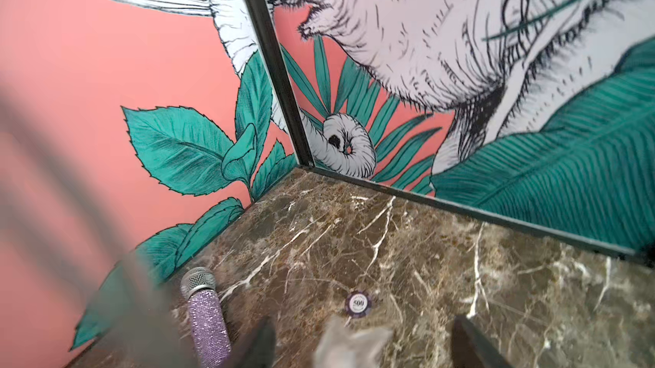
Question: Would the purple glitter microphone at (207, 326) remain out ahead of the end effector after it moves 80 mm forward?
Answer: yes

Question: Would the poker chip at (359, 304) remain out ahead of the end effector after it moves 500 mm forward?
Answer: no

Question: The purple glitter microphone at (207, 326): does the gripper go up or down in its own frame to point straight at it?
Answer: down

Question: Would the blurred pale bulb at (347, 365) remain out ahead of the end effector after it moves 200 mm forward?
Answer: no

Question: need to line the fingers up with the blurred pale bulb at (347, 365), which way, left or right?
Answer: left

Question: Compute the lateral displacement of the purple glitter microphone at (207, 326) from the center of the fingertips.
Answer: left: 21.4 cm

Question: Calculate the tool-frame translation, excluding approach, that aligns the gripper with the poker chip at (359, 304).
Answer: left: 0.4 cm, down: 23.5 cm

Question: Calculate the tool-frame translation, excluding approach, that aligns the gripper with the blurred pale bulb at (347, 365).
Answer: left: 1.8 cm, down: 25.3 cm

